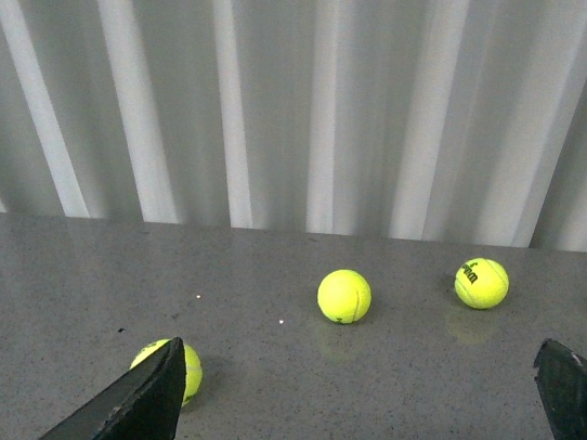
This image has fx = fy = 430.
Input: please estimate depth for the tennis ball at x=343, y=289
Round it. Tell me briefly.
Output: 52 cm, roughly.
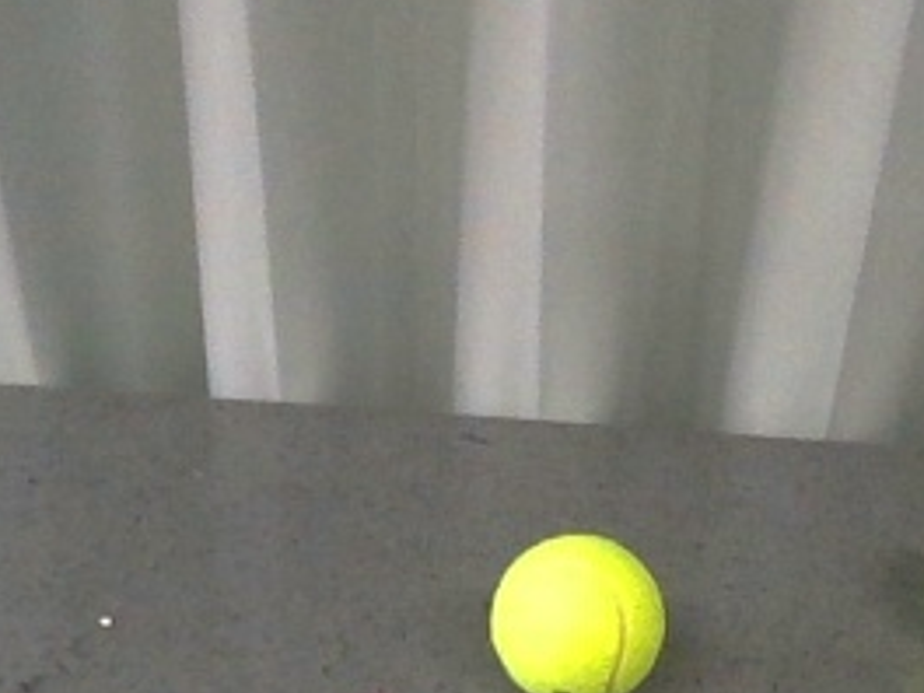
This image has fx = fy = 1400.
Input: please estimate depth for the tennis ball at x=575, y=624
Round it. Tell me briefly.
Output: 52 cm, roughly.
